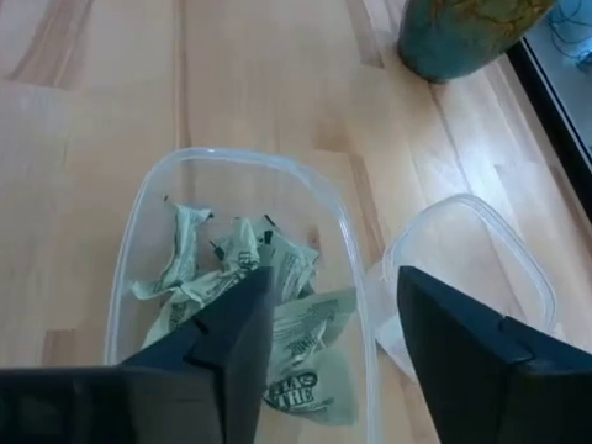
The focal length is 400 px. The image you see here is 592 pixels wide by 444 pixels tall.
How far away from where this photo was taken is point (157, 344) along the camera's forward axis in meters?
0.07

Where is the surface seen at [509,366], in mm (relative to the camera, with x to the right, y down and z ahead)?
(33, 22, 61)

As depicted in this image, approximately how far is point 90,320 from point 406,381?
0.514 ft

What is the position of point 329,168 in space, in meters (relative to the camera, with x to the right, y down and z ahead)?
(0.022, -0.035, 0.262)

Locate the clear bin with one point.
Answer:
(138,234)

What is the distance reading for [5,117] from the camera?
0.651 feet

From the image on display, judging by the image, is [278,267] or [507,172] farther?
[507,172]

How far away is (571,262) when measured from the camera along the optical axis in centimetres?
31.2

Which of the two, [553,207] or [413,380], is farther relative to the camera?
[553,207]

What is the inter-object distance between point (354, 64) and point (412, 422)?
260 millimetres

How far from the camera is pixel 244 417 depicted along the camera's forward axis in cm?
7.5

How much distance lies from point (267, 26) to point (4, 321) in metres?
0.26

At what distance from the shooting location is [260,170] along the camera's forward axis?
24.0cm

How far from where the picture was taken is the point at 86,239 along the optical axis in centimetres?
18.7

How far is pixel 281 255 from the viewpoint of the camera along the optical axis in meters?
0.18

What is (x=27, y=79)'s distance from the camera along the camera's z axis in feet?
0.70

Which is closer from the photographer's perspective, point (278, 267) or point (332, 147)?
point (278, 267)

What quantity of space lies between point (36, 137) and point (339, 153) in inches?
6.80
